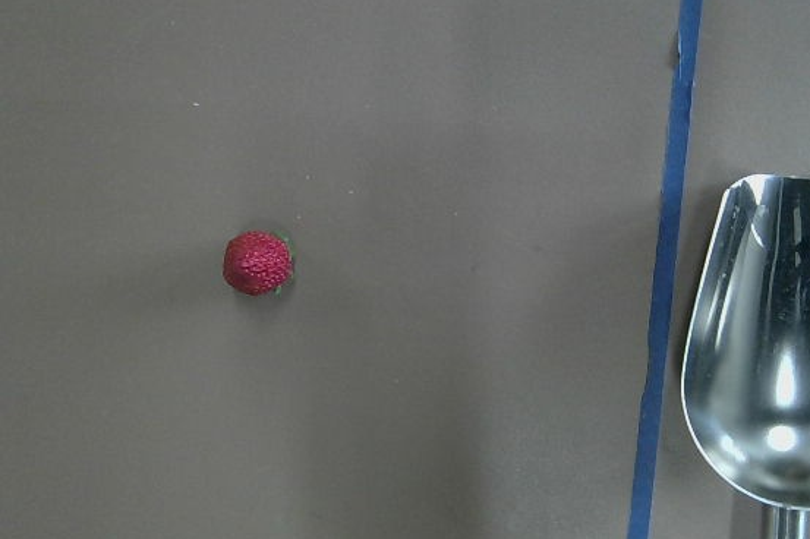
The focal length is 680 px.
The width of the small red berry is 3.1 cm.
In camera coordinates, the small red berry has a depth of 32.3 cm.
